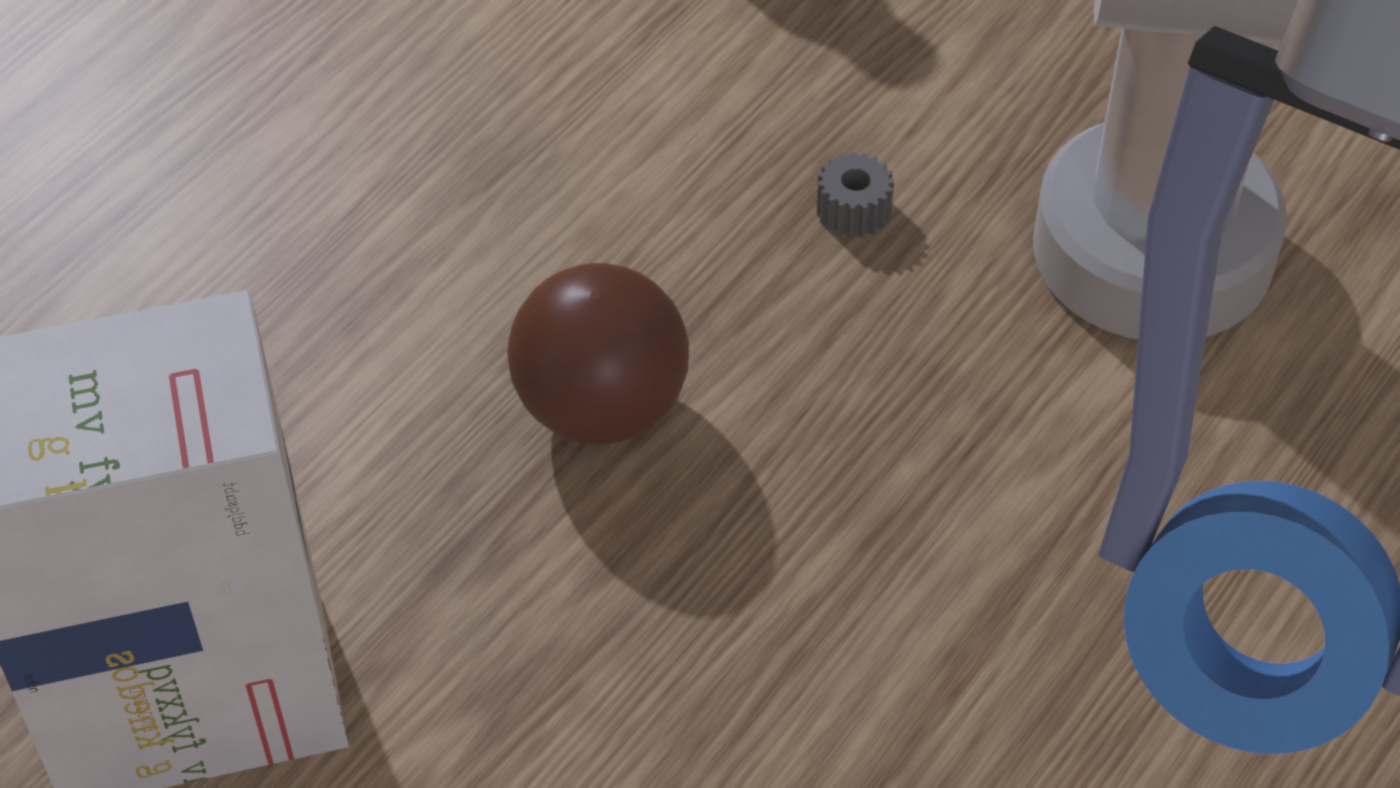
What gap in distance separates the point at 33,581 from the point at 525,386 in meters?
0.217

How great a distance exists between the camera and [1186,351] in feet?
1.755

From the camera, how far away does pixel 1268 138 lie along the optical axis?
1.005 m

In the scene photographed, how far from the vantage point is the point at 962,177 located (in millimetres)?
993

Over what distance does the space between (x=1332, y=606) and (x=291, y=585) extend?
1.112 ft

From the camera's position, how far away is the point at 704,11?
1.053 metres

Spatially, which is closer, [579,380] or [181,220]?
[579,380]

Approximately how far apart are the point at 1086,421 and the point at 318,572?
0.290 meters

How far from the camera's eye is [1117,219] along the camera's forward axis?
923mm

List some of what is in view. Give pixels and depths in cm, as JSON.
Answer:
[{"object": "gear", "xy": [854, 195], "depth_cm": 96.2}]

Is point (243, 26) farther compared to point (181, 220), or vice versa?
point (243, 26)

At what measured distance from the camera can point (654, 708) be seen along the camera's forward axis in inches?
33.06

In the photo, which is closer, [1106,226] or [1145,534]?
[1145,534]

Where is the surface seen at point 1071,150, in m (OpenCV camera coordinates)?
(0.146, -0.095, 0.954)

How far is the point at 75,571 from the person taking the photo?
2.349ft

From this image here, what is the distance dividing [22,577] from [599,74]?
0.401 meters

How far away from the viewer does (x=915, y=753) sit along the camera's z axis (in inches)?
32.62

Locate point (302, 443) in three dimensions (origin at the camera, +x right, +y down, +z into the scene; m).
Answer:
(-0.149, 0.019, 0.910)
